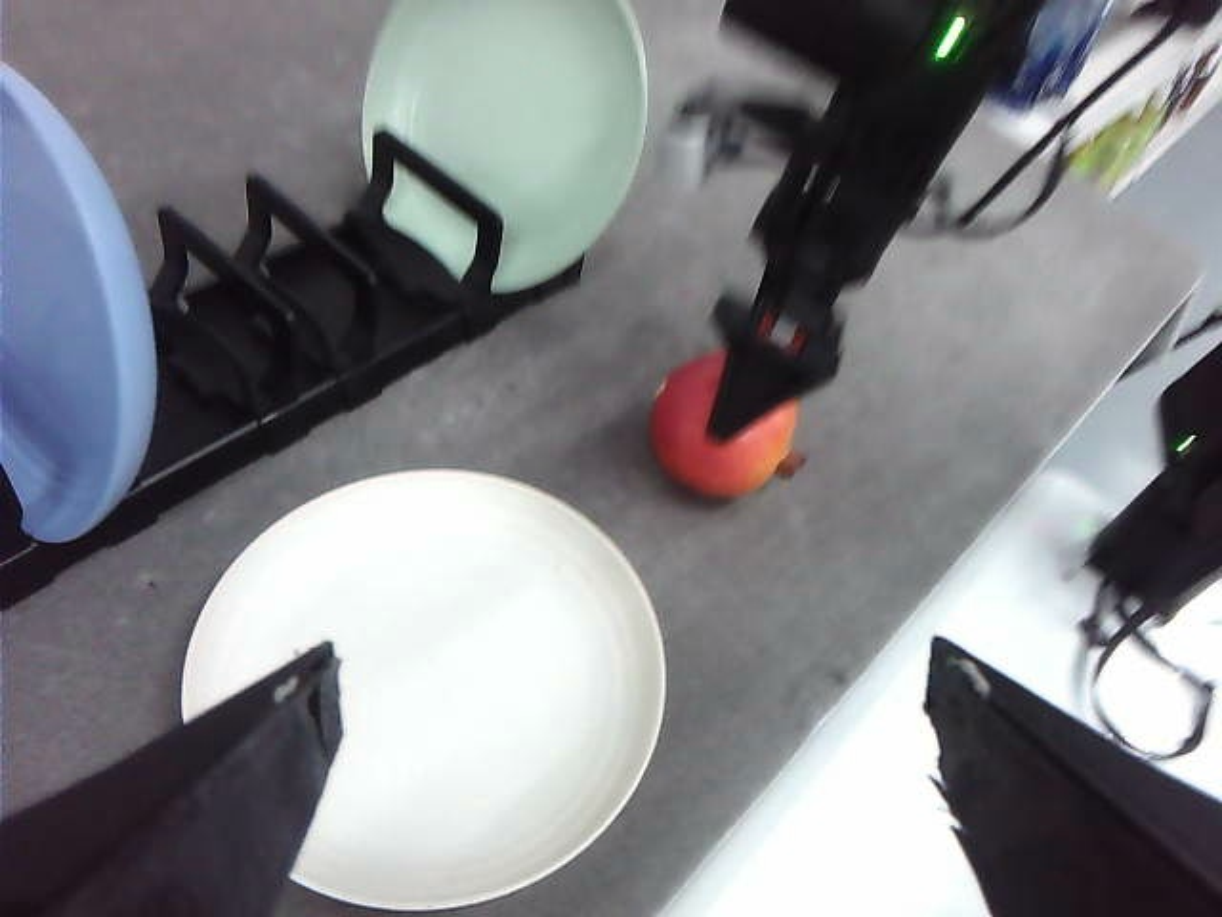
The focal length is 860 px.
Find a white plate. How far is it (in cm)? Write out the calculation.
Pixel: (489, 621)
Opposite edges: (312, 503), (561, 865)
Apparent size = sqrt((561 - 312)^2 + (865 - 503)^2) = 439 px
Real size ≈ 20.3 cm
Depth = focal length * real size / apparent size = 860 * 20.3 / 439 = 39.8 cm
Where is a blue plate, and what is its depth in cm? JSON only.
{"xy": [79, 358], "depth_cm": 36.6}
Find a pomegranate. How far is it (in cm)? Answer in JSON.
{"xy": [728, 469], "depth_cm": 46.7}
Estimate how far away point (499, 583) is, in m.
0.44
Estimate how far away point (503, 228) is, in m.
0.51
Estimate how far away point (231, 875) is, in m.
0.09
